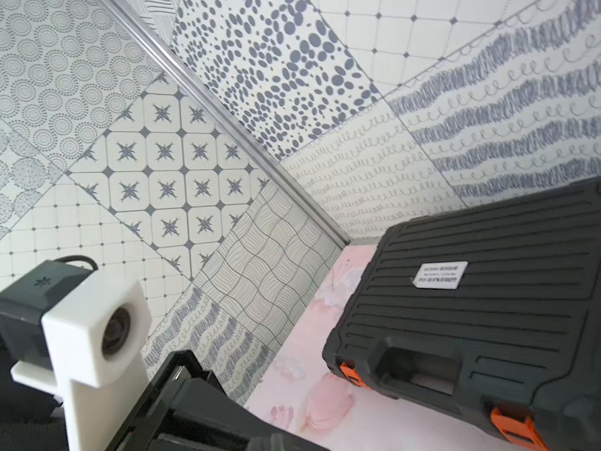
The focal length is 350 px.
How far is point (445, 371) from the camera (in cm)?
41.9
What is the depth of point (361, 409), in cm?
53.0
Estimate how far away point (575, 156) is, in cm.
40.3
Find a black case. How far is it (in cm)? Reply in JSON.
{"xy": [547, 342], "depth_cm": 30.9}
